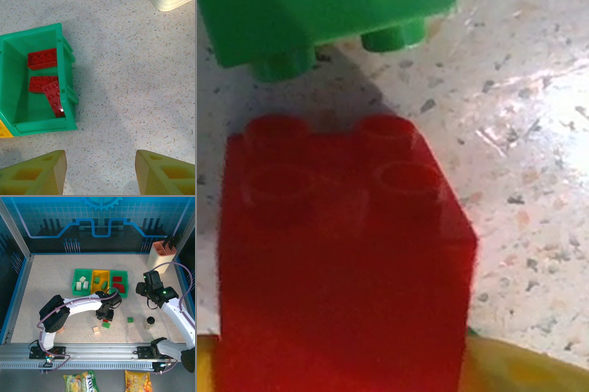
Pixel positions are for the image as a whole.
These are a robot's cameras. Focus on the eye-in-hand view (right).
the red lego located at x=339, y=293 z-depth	8.1 cm.
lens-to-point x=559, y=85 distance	10.7 cm.
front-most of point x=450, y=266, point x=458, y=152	Point x=450, y=266.
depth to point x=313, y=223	8.1 cm.
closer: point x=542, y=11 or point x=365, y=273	Point x=365, y=273.
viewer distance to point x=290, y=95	10.0 cm.
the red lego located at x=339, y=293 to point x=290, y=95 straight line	3.4 cm.
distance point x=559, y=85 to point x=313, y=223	5.0 cm.
